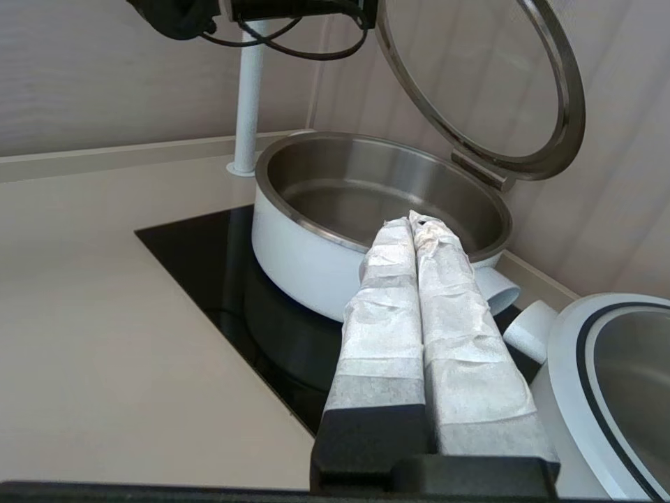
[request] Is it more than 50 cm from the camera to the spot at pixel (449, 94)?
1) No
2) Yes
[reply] 2
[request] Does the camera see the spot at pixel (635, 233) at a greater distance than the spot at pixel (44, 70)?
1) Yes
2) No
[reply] 2
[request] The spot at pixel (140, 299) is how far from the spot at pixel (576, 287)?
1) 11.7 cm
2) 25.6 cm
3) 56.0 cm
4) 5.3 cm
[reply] 3
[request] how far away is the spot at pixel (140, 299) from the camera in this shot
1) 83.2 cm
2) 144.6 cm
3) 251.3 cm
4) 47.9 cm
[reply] 4
